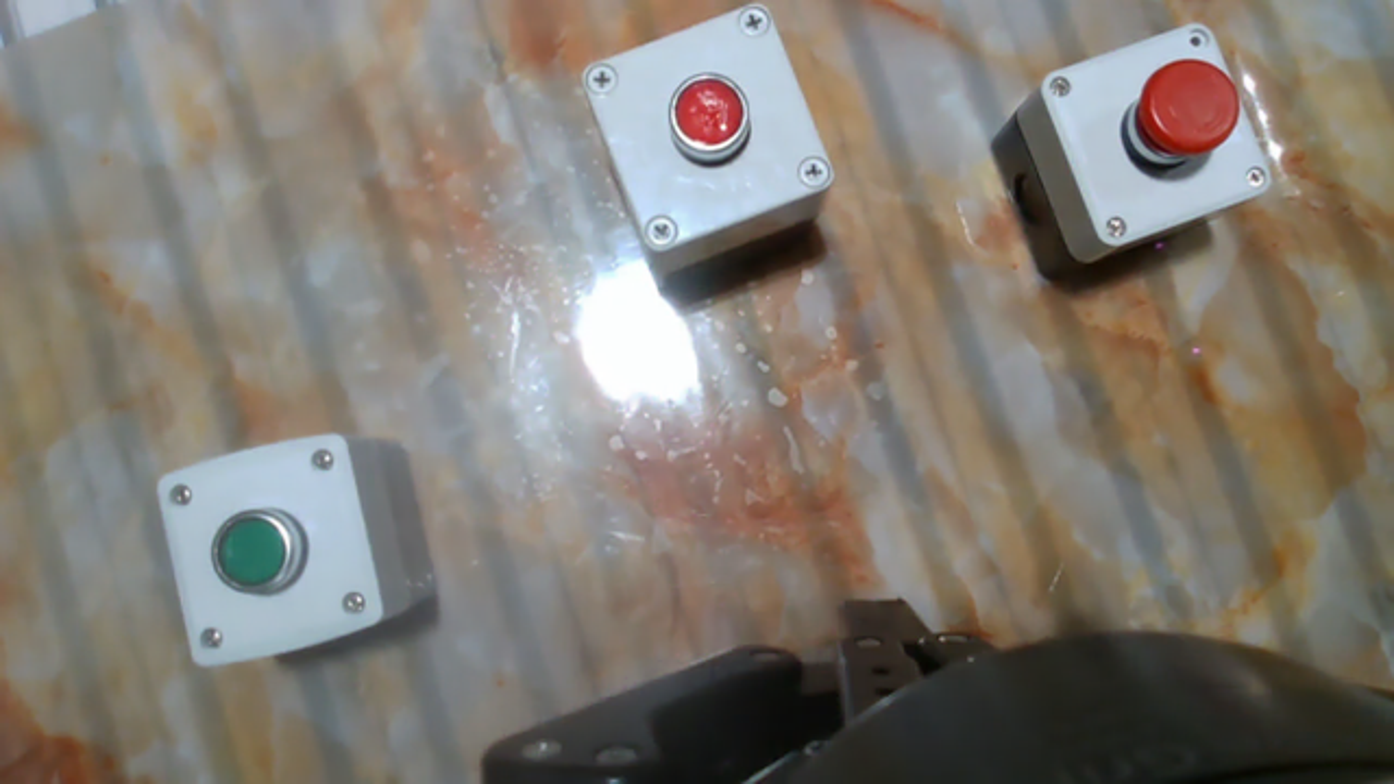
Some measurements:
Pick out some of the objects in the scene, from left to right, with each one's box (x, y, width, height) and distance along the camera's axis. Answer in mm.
- red emergency stop button: [671, 74, 78, 89]; 349 mm
- red emergency stop button: [1137, 59, 105, 98]; 352 mm

